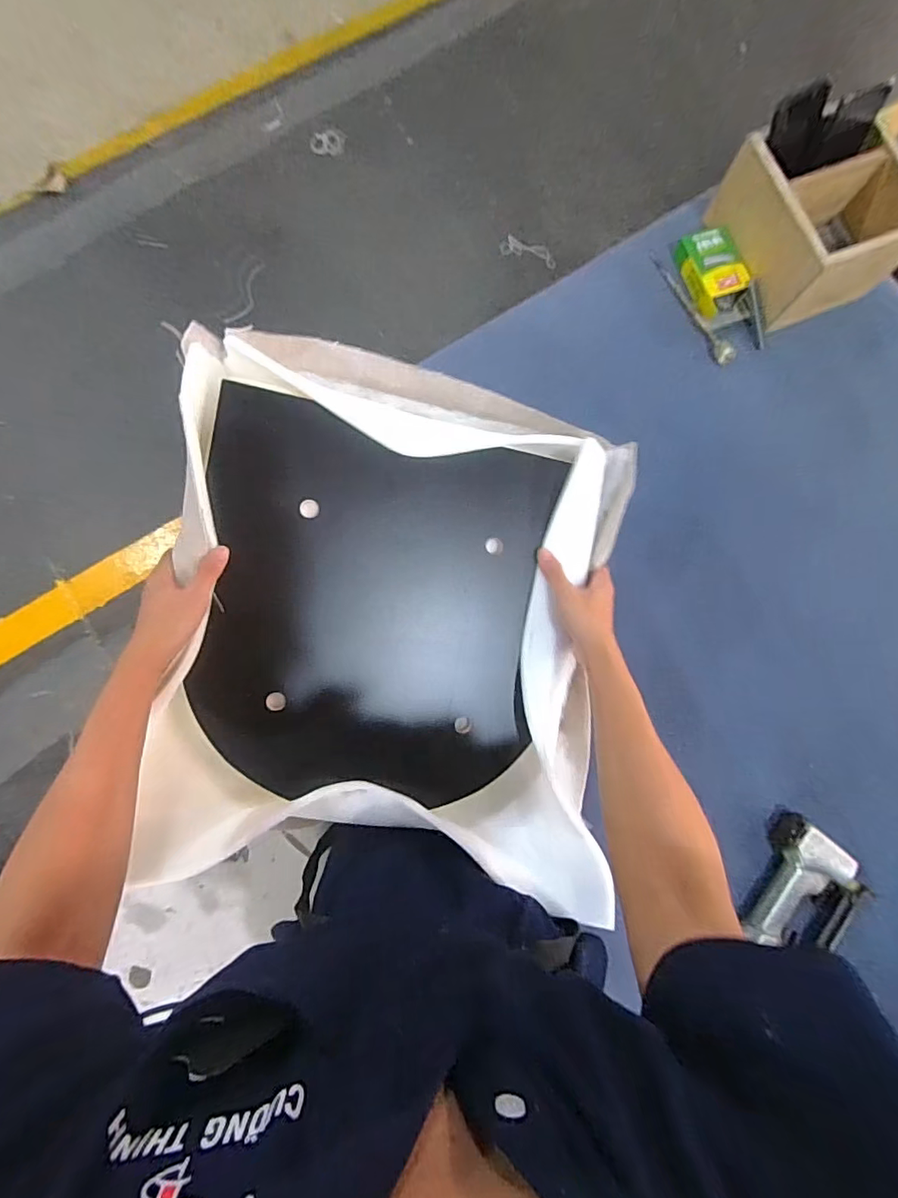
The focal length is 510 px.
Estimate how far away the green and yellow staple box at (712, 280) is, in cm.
78.6
